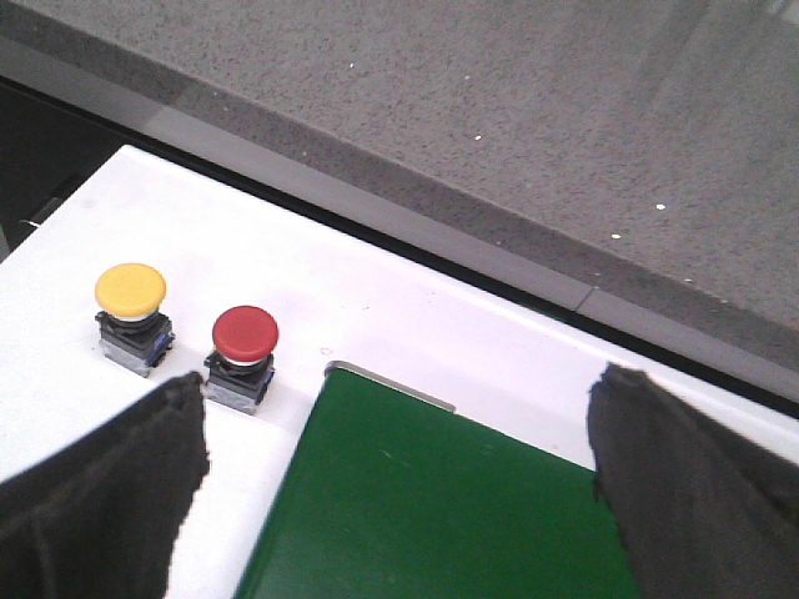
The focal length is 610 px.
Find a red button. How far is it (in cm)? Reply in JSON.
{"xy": [245, 331], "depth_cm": 36.0}
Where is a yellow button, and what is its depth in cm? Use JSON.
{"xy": [131, 290], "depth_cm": 35.9}
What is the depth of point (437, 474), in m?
0.340
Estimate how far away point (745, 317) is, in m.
0.462
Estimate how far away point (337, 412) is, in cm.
34.8
